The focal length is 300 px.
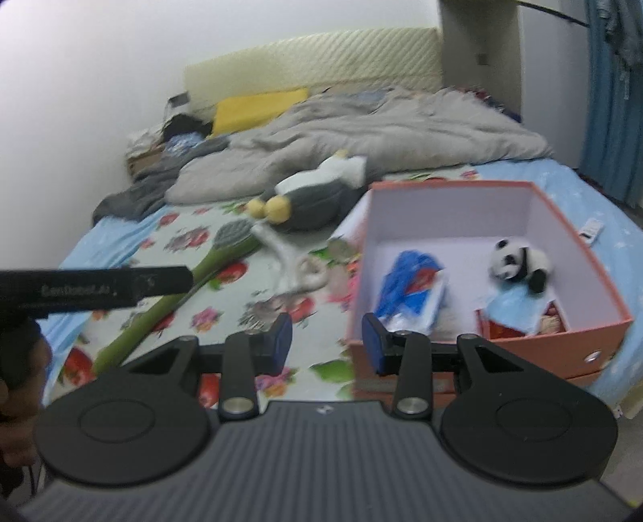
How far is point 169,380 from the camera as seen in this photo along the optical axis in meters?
0.060

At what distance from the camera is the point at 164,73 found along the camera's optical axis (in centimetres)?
173.7

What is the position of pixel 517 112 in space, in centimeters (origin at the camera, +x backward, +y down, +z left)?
(-157.8, -92.9, -130.7)

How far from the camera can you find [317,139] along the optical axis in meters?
0.805

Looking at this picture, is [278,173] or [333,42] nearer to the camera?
[278,173]

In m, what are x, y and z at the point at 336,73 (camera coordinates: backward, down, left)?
(-1.786, -1.191, -0.066)

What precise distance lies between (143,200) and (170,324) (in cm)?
64.1

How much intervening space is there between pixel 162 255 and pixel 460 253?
652mm

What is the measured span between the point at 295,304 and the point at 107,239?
740 millimetres

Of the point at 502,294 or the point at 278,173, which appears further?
the point at 278,173

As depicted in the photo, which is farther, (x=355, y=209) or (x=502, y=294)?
(x=355, y=209)

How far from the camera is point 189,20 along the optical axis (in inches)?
60.16

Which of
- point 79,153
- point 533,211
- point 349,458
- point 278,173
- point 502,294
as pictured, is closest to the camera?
point 349,458

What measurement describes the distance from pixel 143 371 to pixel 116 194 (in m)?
1.226

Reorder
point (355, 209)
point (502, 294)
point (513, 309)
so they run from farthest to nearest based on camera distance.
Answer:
1. point (355, 209)
2. point (502, 294)
3. point (513, 309)

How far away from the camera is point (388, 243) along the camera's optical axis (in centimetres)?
55.7

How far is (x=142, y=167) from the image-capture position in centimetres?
173.6

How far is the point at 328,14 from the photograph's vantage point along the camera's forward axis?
1591 millimetres

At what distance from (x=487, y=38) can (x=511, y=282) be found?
86.32 inches

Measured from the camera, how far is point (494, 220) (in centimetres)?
49.7

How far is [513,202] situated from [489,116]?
0.773 meters

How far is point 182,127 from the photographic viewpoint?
1.792 m

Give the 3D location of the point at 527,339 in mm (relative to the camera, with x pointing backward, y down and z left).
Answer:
(-204, 79, -172)
